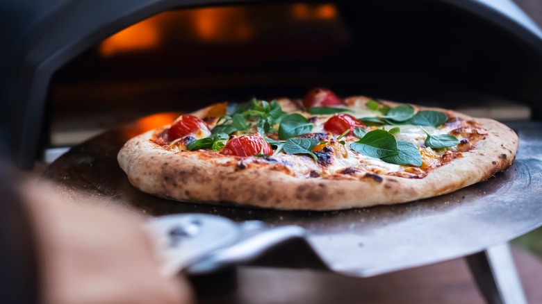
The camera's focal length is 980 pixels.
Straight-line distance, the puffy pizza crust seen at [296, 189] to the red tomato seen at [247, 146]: 79 mm.
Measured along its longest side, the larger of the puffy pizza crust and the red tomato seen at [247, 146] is the puffy pizza crust.
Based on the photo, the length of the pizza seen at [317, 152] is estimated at 295 mm.
